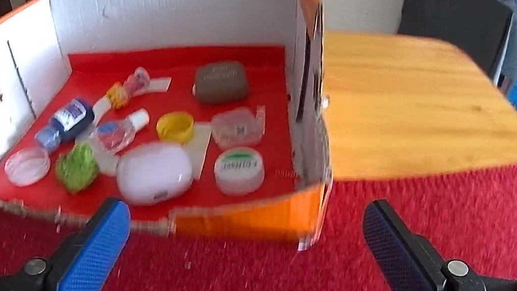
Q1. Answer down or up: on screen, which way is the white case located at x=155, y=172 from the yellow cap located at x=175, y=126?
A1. Down

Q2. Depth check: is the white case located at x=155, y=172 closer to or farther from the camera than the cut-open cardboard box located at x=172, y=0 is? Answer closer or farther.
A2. Closer

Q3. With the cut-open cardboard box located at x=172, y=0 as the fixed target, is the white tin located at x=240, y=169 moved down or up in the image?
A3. Up

